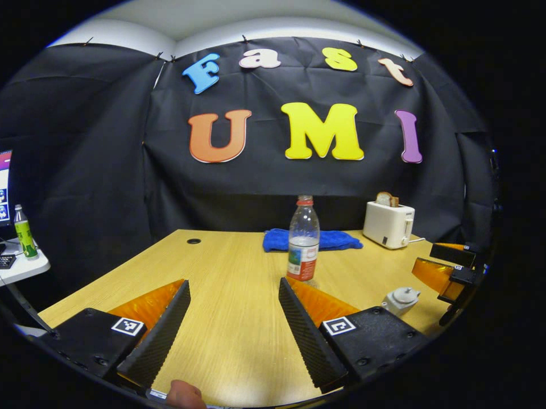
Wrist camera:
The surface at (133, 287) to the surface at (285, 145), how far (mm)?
731 millimetres.
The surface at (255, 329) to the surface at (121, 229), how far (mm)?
769 millimetres.
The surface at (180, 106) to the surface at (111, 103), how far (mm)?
374 millimetres.
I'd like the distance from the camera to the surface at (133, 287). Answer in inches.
10.3 inches.
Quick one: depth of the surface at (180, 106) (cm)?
70.7 centimetres.
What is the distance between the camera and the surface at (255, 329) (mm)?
216 millimetres.
